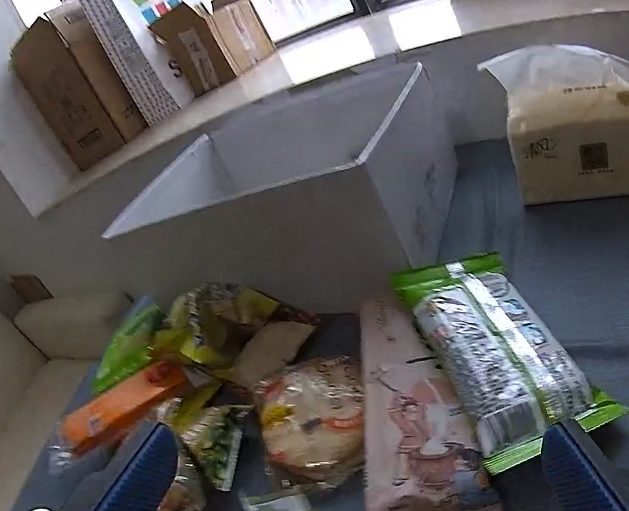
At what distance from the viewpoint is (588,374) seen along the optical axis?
20.1 centimetres

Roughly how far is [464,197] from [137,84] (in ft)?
2.63

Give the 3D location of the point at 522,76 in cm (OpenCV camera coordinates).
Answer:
(16.7, -15.3, 31.5)

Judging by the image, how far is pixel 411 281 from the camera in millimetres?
274

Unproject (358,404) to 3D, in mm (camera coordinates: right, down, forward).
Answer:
(25, 86, 243)

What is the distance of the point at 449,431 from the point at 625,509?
145 millimetres

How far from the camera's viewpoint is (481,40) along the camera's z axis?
0.39 metres

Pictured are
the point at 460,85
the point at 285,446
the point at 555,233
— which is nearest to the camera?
the point at 285,446

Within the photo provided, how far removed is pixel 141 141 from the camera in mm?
794

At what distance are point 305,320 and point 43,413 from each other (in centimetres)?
104.1

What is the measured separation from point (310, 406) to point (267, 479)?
2.21 inches

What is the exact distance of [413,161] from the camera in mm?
317

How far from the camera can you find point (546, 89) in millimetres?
304

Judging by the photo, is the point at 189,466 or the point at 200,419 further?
the point at 200,419

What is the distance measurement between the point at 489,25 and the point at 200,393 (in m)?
0.45

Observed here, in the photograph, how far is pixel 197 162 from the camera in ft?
1.69

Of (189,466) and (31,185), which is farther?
(31,185)

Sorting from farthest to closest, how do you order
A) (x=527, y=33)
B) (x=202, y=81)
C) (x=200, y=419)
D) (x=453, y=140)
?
(x=202, y=81), (x=453, y=140), (x=527, y=33), (x=200, y=419)

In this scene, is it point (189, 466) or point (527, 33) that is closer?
point (189, 466)

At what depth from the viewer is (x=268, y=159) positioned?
0.52 metres

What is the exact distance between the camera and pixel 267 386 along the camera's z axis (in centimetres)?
28.1

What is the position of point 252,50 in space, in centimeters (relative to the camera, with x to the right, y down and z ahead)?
(-14.8, -47.2, 93.1)

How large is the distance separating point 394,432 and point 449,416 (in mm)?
29
